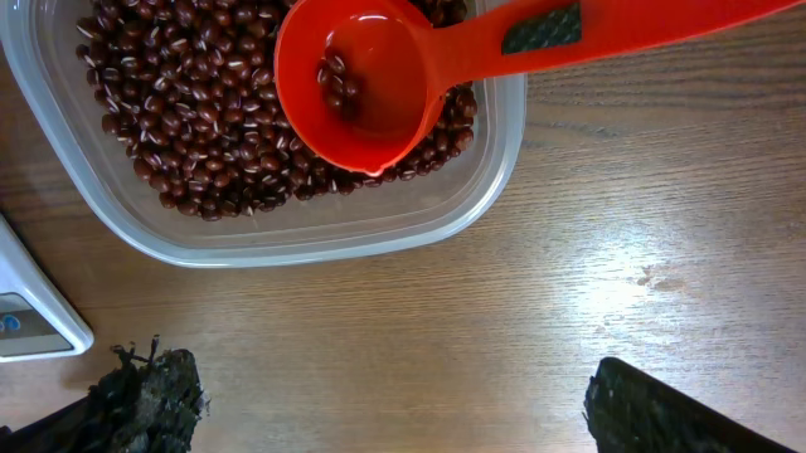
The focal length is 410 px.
**To get my fingers lined up with the scale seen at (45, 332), which way and how far do I move sideways? A rough figure will do.**
24 cm left

**Distance from the jaw tips to the scale along the approach axis? A rough figure will do.**
approximately 15 cm

**From the fingertips, how far forward (along the gripper axis) is the red-orange plastic scoop? A rough figure will do.**
approximately 8 cm

